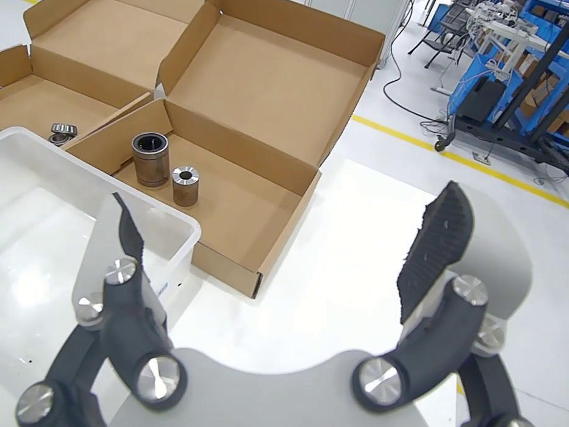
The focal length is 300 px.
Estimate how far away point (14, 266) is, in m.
0.341
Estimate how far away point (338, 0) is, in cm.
254.8
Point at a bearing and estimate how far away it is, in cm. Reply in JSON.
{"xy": [62, 131], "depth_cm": 47.3}
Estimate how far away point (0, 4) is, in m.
2.136
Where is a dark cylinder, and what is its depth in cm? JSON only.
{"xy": [150, 160], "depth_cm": 42.4}
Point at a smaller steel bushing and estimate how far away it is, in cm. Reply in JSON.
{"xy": [186, 186], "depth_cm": 41.8}
